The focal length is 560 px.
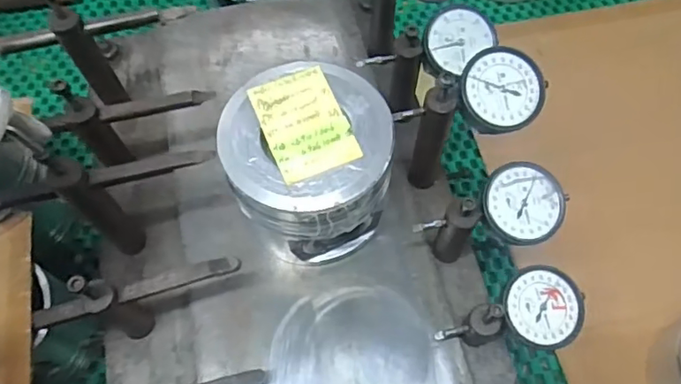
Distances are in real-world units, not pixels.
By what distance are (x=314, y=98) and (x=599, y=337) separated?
0.39 metres

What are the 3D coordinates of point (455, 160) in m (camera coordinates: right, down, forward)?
(0.133, -0.036, 0.637)

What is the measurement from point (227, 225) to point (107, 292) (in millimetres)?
120

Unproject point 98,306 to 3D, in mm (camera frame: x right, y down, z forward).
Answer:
(-145, 69, 340)

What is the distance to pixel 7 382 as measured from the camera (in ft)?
1.44

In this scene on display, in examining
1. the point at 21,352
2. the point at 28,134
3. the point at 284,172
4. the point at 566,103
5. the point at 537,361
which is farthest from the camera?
the point at 566,103

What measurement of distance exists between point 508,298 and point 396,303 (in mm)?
81

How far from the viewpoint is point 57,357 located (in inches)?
19.59

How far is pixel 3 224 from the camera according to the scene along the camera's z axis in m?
0.49

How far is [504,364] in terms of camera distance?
0.40 meters

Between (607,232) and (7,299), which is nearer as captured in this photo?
(7,299)

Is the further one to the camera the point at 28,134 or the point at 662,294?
the point at 662,294

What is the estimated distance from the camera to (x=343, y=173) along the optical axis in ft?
1.12

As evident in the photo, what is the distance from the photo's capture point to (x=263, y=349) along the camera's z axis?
15.49 inches

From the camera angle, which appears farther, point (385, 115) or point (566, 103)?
point (566, 103)

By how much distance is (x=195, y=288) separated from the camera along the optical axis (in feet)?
1.37

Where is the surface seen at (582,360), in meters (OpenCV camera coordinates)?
(0.243, 0.168, 0.549)

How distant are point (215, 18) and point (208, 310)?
281 millimetres

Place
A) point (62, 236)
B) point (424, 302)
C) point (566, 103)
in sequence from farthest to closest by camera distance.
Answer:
1. point (566, 103)
2. point (62, 236)
3. point (424, 302)

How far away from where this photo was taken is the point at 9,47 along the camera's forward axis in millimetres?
392

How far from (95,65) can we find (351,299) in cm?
26.3

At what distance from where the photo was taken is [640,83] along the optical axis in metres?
0.69

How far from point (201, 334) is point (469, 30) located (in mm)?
295
